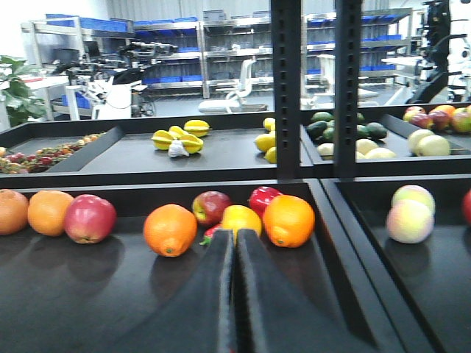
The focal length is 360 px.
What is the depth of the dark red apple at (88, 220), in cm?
66.2
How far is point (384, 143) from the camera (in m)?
1.257
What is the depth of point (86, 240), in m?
0.701
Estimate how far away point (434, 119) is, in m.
1.342
